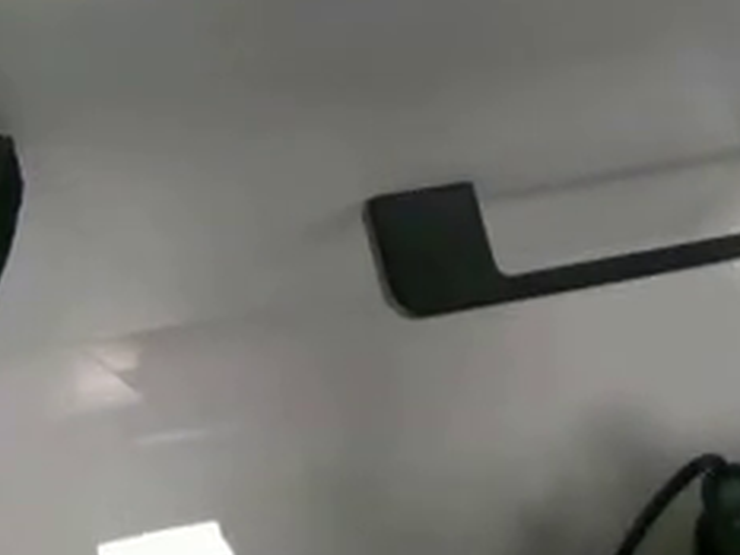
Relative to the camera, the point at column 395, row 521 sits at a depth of 62cm.
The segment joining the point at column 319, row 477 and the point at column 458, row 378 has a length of 10cm.
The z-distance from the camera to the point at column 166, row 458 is 60cm.
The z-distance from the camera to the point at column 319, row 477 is 62cm.
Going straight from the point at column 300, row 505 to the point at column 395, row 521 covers 6cm.
